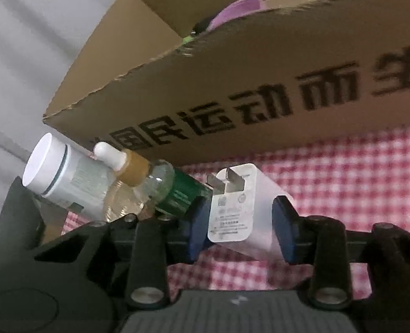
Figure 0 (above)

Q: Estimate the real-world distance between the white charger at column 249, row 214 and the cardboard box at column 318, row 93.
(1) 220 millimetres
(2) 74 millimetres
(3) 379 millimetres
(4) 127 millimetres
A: (2) 74 millimetres
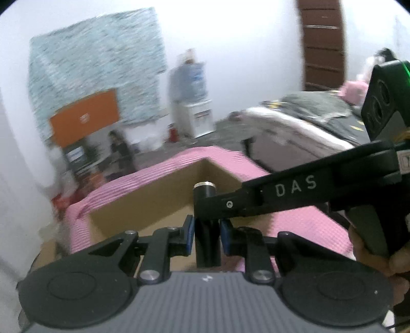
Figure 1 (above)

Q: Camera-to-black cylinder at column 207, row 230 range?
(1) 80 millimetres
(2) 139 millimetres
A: (2) 139 millimetres
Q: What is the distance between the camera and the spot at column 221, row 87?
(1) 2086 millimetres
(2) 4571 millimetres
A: (1) 2086 millimetres
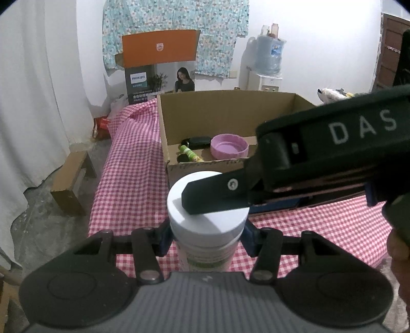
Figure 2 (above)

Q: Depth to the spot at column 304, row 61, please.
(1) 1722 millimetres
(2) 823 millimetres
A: (1) 1722 millimetres
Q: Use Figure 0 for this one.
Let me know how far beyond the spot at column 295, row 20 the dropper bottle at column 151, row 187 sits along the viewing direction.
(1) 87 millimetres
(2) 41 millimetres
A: (1) 87 millimetres
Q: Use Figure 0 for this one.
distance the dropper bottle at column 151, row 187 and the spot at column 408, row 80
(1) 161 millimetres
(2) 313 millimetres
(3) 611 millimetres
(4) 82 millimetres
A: (1) 161 millimetres
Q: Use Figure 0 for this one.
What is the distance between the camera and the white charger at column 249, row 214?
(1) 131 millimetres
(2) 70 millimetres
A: (1) 131 millimetres
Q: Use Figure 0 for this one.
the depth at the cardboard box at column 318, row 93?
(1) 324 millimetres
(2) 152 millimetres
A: (2) 152 millimetres
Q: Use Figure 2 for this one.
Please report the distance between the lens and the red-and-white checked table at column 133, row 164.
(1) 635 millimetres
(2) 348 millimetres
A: (2) 348 millimetres
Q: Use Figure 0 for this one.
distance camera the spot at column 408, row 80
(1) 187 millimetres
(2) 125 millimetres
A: (2) 125 millimetres
